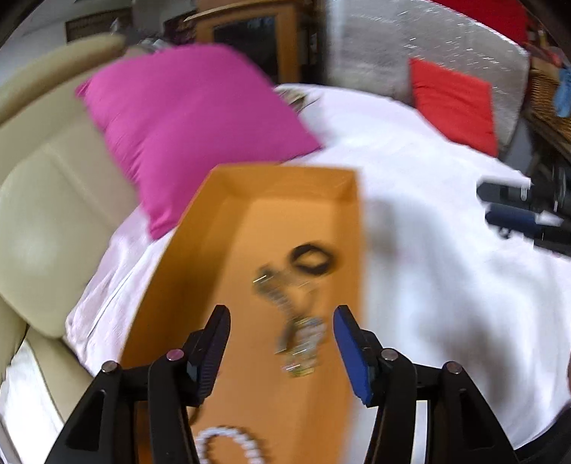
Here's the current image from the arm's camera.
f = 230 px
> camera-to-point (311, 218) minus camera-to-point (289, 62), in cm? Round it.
-40
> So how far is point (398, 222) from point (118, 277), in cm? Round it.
42
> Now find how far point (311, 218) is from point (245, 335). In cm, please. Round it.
17
